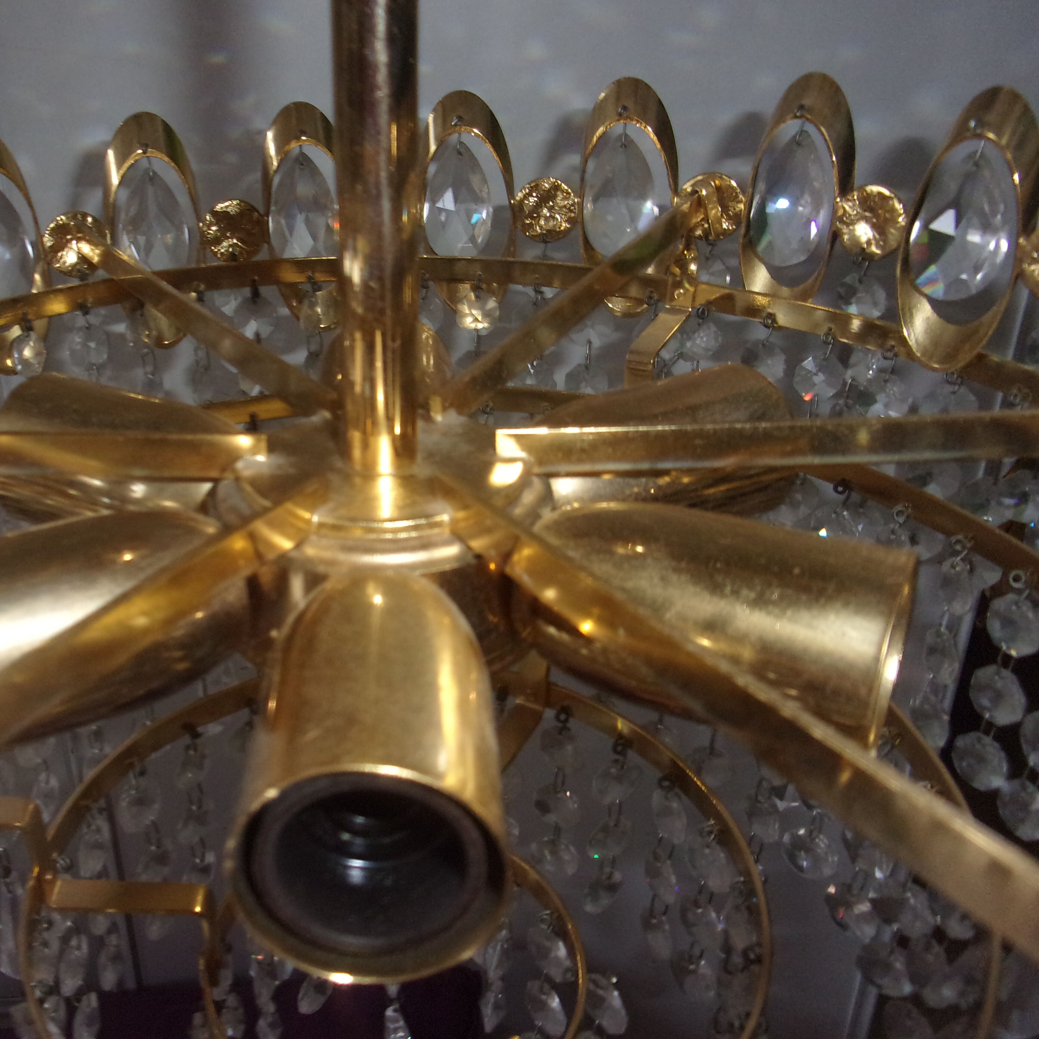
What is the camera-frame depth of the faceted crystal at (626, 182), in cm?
33.9
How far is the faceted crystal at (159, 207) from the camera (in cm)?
47.2
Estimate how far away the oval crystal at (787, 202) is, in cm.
43.0
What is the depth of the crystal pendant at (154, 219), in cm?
47.2
